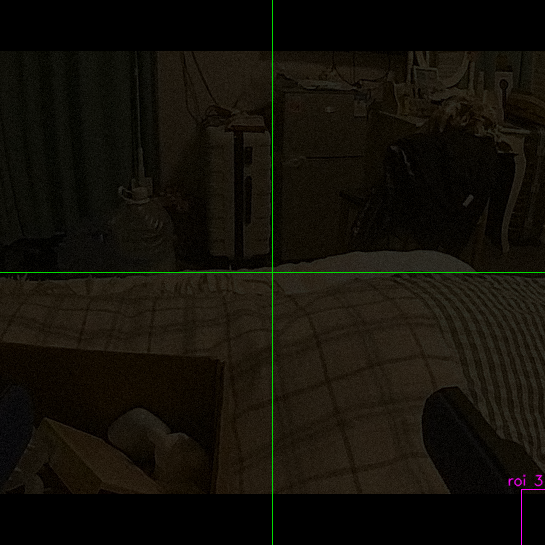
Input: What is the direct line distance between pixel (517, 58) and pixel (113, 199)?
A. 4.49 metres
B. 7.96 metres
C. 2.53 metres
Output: C
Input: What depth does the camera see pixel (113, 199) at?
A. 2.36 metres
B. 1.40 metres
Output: A
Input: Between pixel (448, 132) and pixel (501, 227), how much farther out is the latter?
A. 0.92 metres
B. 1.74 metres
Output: A
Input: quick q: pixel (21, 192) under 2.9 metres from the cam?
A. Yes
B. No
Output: A
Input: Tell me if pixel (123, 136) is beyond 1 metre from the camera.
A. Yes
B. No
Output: A
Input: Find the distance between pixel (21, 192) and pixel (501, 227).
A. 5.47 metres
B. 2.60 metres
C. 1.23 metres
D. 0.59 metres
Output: B
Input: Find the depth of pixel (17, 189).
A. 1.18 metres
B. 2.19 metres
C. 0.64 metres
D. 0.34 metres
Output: B
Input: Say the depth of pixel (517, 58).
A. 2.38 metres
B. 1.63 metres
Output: A
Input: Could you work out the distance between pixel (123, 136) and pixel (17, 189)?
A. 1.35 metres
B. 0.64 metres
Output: B
